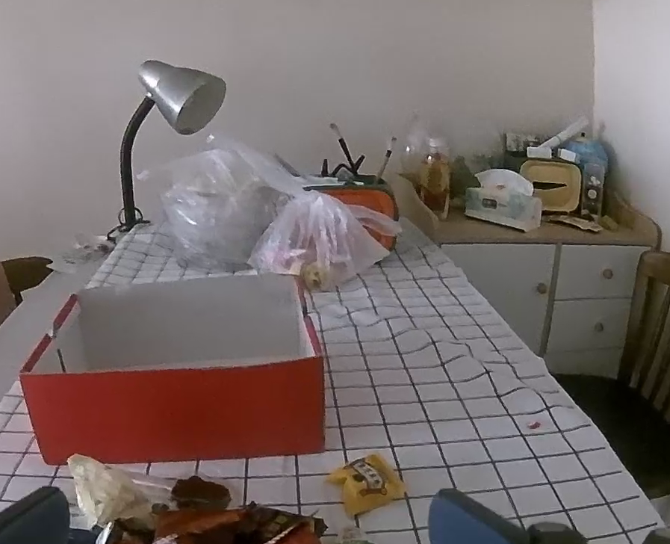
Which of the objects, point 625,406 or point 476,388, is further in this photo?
point 625,406

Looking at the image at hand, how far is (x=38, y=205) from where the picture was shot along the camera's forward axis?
50.05 inches

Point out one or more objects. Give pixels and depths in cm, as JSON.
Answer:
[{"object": "yellow packet", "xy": [365, 483], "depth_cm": 43.6}]

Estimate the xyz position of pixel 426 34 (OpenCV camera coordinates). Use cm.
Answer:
(24.2, -60.0, 130.7)

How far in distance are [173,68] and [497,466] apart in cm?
92.0

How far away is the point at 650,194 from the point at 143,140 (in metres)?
1.255

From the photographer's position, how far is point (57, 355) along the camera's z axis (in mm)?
529

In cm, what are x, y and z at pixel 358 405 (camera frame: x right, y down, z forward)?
(2.6, 14.3, 59.1)

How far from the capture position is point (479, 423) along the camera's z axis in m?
0.558

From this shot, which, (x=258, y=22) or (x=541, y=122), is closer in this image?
(x=258, y=22)

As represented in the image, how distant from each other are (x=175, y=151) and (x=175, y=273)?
434mm

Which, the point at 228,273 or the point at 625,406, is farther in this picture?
the point at 625,406

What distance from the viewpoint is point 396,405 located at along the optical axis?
58.8cm

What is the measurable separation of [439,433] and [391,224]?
485mm

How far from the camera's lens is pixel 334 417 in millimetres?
568

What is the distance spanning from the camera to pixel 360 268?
90.2 centimetres

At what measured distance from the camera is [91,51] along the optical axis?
3.890 ft

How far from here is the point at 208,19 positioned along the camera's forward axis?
1216mm
